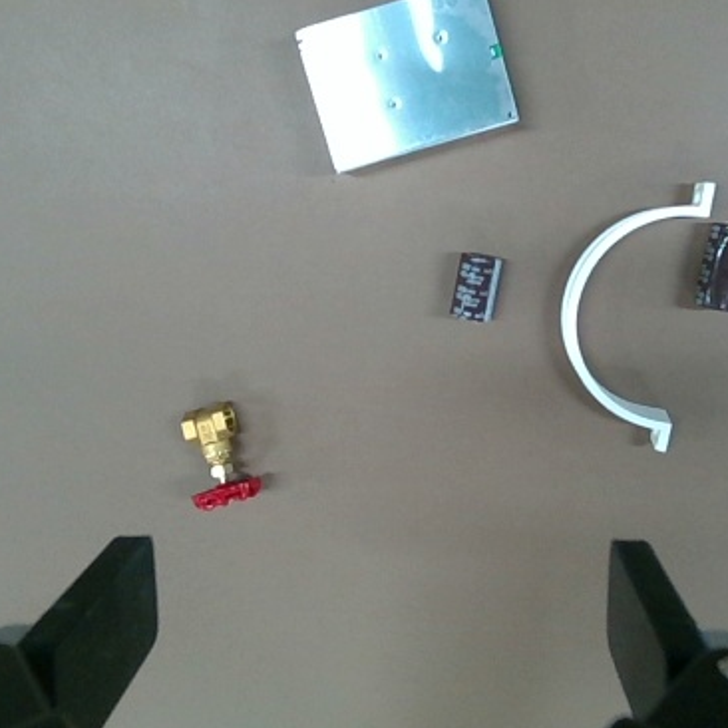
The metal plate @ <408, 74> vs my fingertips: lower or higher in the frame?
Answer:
higher
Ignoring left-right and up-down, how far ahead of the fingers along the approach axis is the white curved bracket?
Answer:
39.9 cm
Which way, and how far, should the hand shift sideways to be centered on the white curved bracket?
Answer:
right by 17.0 cm
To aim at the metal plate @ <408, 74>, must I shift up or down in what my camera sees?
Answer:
up
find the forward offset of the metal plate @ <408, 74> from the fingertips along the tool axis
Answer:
37.2 cm
